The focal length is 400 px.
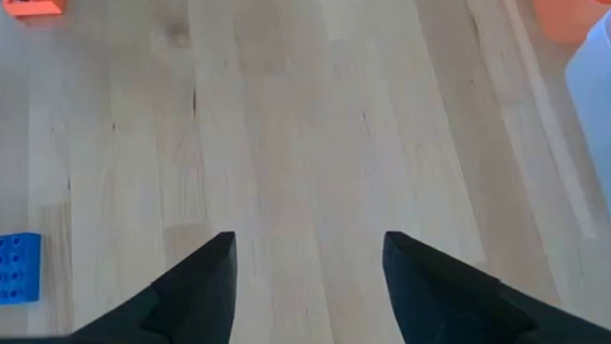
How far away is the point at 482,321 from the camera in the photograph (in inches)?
2.60

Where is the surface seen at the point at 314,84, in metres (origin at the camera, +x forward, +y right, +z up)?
(0.407, 0.008, 0.087)

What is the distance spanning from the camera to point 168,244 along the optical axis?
36.9cm

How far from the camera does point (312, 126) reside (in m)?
0.40

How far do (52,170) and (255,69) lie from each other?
236 millimetres

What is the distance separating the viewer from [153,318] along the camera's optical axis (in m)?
0.06

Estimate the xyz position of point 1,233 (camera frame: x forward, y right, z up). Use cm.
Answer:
(37.8, -31.0, -6.2)

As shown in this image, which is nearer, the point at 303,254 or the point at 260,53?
the point at 303,254

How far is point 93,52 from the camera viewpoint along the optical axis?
42.9 centimetres

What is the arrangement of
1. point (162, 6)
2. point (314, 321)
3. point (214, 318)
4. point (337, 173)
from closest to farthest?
point (214, 318) < point (314, 321) < point (337, 173) < point (162, 6)

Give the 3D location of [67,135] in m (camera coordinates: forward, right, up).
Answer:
(0.404, -0.253, 0.039)

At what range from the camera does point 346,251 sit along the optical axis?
363 millimetres

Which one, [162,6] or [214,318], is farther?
[162,6]

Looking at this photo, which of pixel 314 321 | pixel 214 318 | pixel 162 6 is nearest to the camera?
pixel 214 318

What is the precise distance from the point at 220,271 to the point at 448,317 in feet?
0.15

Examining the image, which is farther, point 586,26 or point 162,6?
point 162,6

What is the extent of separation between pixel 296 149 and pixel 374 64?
0.381 feet

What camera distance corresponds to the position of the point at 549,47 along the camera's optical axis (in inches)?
16.05

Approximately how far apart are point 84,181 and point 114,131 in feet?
0.19

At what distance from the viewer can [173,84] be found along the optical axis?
414 mm

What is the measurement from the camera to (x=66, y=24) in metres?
0.44

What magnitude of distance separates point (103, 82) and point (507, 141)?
1.349ft

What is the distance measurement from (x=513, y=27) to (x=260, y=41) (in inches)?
9.91
